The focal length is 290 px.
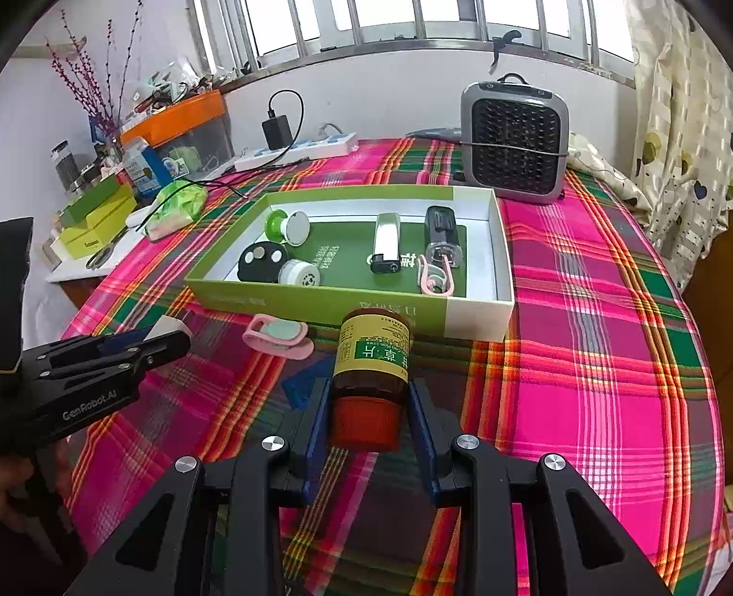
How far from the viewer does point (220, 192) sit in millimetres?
455

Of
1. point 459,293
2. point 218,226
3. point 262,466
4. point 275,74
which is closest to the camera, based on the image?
point 262,466

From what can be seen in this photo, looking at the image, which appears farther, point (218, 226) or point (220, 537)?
point (218, 226)

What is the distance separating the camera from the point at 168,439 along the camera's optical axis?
14.5cm

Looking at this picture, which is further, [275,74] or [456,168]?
[275,74]

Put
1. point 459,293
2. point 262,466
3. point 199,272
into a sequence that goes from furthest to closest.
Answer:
1. point 199,272
2. point 459,293
3. point 262,466

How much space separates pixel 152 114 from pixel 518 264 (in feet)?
2.53

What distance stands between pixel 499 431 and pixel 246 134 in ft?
2.78

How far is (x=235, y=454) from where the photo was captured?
0.14m

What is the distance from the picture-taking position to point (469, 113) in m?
0.24

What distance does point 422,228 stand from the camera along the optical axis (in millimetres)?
259

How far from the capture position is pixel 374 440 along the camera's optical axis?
0.10 m

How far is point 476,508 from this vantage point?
5.1 centimetres

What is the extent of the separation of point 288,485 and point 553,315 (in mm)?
186

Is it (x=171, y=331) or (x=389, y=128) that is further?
(x=389, y=128)

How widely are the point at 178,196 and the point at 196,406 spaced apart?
37.0 centimetres

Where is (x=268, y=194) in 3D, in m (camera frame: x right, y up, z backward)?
(-0.108, 0.115, -0.300)

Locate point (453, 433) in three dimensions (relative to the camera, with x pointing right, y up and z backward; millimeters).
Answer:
(28, -42, -82)

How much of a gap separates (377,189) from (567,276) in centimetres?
18.6

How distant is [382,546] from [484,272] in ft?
0.62

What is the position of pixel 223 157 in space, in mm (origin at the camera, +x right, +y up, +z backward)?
(-386, 387, -668)

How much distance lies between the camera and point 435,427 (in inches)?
3.25

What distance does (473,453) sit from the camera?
0.07 metres
